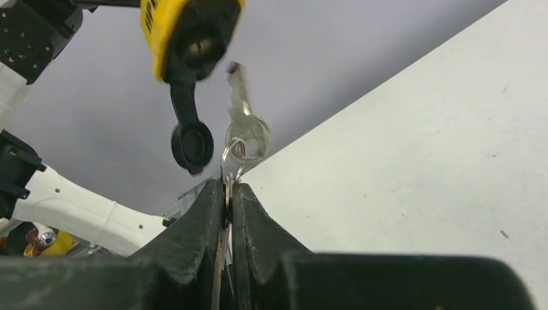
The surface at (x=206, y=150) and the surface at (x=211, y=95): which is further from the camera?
surface at (x=211, y=95)

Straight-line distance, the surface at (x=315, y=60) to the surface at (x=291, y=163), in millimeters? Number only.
207

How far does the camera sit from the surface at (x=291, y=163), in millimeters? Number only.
781

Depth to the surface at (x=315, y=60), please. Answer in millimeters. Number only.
789

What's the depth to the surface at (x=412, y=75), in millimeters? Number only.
778

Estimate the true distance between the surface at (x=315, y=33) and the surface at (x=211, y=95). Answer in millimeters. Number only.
230

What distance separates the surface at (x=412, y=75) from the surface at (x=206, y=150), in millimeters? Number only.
682

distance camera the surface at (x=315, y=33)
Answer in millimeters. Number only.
758

